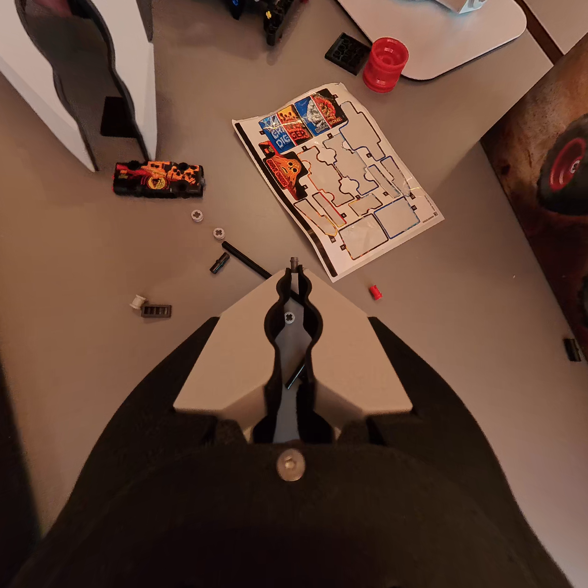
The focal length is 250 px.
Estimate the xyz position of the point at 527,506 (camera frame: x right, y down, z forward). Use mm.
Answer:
(147, 133, 155)

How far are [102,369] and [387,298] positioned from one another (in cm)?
18.8

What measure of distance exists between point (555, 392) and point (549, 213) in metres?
0.127

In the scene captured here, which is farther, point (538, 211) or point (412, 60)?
point (412, 60)

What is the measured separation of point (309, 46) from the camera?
0.710 feet

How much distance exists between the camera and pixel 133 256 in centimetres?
16.4

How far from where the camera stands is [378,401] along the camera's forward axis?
65 mm

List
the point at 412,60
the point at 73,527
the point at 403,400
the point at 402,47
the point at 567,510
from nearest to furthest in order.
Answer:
the point at 73,527
the point at 403,400
the point at 567,510
the point at 402,47
the point at 412,60

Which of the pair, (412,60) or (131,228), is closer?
(131,228)

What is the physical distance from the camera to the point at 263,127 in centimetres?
19.4

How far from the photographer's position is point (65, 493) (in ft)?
0.437

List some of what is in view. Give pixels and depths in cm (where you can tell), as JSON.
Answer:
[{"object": "grille tile", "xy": [156, 310], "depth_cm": 15.5}, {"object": "panel", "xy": [159, 179], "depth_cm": 16.9}, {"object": "red wheel hub", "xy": [385, 63], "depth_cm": 20.3}, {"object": "black axle", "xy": [245, 259], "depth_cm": 16.7}, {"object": "small grey pin", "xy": [294, 263]}, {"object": "sticker sheet", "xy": [337, 178], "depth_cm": 19.2}]

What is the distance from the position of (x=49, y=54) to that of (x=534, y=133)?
0.363m

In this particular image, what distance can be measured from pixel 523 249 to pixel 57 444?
339 mm

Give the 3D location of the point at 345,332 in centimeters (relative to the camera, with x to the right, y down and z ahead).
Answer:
(1.8, 1.4, 8.8)

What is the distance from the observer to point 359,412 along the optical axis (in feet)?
0.208

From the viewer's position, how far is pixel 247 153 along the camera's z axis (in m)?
0.189

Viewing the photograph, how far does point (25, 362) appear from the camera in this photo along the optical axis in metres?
0.144
